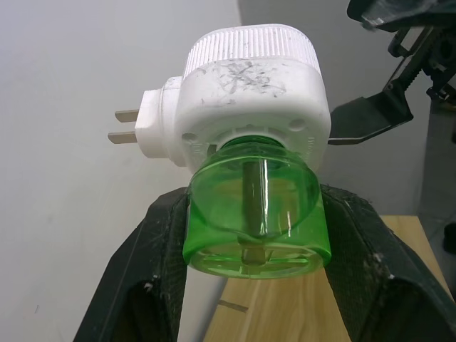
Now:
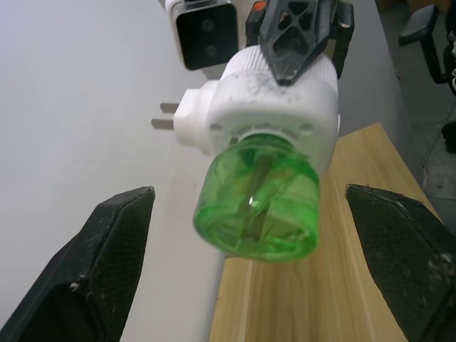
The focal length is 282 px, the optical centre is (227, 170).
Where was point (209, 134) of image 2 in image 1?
moved
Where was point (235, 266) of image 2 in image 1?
[224, 312]
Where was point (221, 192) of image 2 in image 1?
moved
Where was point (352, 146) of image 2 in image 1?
hidden
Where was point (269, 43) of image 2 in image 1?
moved
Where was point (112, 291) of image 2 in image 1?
on the gripper
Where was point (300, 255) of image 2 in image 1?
on the gripper
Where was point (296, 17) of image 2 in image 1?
moved
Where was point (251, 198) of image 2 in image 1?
moved
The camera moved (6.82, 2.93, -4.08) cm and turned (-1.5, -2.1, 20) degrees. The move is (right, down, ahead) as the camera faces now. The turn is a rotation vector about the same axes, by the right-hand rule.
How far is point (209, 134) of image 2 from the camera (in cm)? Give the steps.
Match in image 1: it moved, so can't triangulate
Depth by eye ~ 11.5 cm
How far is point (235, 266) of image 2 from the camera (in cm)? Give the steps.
Match in image 1: (224, 312)
Lens distortion: small
With the camera's turn undone = (224, 312) rotated by (1.5, 2.1, -20) degrees = (281, 294)
Parallax in x = 281 - 235 = 46 px
Pixels from centre = 281 - 227 = 54 px
Depth = (focal length * move right - pixels from centre * move ahead) / parallax = (282 * 6.82 - 54 * (-4.08)) / 46 = (1923.24 - (-220.32)) / 46 = 2143.56 / 46 = 46.6 cm
